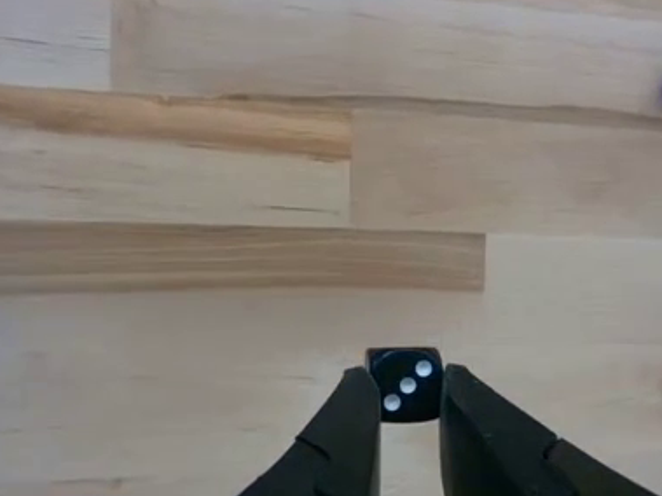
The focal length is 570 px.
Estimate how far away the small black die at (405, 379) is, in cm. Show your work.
Actual size ≈ 1.4 cm
Endpoints: (405, 348), (405, 421)
Size in pixels = 421 - 348 = 73 px
Depth = focal length · actual size / size in pixels = 570 · 1.4 / 73 = 10.9 cm
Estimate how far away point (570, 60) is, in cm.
22.1
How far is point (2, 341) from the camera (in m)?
0.187
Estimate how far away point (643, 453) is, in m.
0.232
